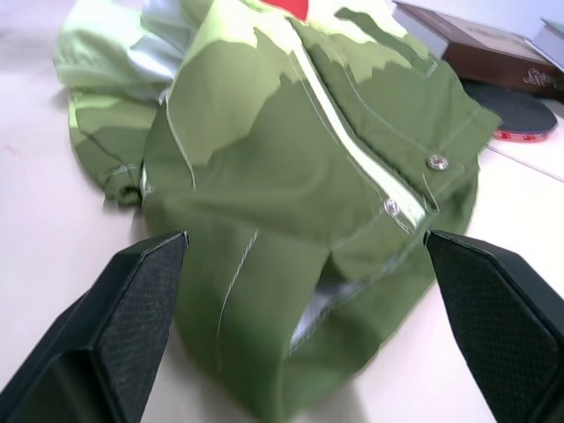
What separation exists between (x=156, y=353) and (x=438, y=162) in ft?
0.73

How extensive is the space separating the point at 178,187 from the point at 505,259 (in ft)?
0.42

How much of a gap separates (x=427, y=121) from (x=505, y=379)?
246 mm

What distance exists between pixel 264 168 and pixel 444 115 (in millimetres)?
199

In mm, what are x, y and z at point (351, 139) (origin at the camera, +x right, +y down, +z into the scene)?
(47, -45, 221)

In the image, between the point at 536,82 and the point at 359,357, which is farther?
the point at 536,82

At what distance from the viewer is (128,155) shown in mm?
213

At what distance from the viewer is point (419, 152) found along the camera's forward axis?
0.807 ft

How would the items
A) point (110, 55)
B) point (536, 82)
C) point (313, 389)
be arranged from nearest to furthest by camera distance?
point (313, 389), point (110, 55), point (536, 82)

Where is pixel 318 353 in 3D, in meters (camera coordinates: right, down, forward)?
(0.015, 0.052, 0.126)

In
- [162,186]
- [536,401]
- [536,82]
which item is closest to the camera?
[536,401]

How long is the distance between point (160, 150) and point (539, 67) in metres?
0.52

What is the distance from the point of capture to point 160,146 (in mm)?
177

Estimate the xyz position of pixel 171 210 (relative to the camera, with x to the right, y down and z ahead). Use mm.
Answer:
(-38, 0, 125)

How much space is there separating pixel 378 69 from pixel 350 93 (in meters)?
0.06

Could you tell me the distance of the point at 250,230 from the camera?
0.13m

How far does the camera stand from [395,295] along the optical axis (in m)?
0.14

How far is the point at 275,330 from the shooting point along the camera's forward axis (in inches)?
4.20

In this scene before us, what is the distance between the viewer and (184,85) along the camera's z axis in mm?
182

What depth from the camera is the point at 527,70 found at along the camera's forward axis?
18.02 inches

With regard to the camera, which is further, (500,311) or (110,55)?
(110,55)

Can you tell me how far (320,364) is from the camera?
0.12 m

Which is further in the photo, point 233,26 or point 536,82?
point 536,82
